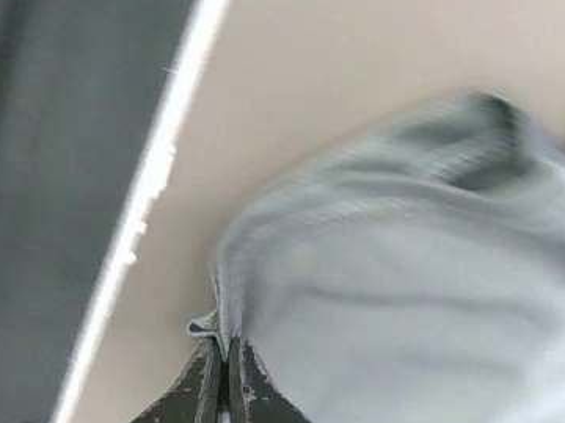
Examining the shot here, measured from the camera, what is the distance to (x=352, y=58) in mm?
147

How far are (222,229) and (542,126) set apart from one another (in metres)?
0.09

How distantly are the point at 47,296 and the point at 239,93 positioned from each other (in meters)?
0.07

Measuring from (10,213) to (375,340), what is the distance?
0.11 metres

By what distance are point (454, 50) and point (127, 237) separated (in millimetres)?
91

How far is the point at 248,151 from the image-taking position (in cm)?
15.1

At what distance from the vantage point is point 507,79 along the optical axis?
0.16 meters

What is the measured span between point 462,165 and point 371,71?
0.04 m

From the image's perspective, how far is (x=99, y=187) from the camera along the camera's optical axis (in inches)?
5.76

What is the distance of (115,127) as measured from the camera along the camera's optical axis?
141mm

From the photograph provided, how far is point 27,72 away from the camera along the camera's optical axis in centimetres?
13.2

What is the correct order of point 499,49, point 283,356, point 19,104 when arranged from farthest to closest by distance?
point 283,356 → point 499,49 → point 19,104

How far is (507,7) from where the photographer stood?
0.15 meters

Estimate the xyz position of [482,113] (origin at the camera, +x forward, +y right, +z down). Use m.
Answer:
(0.160, 0.050, -0.024)

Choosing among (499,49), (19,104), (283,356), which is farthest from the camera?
(283,356)

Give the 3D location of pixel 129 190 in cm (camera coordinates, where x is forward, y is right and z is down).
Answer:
(14.9, -3.7, -0.5)

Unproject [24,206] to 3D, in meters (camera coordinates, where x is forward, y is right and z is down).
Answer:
(0.144, -0.062, -0.001)

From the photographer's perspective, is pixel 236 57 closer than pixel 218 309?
Yes

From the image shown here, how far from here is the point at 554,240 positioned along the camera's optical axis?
17.6 cm

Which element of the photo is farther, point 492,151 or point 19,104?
point 492,151

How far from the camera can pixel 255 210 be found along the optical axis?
15.7 cm

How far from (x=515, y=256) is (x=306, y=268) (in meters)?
0.06
